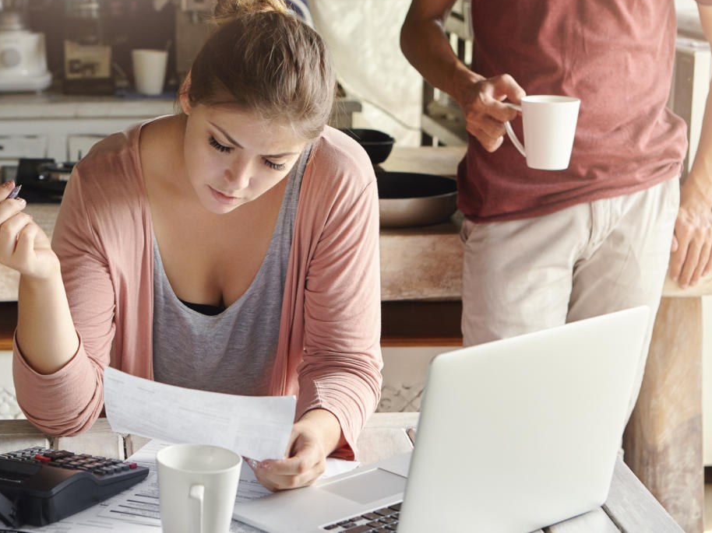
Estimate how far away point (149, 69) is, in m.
6.15
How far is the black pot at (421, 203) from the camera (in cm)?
433.8
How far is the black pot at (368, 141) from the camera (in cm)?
434.3
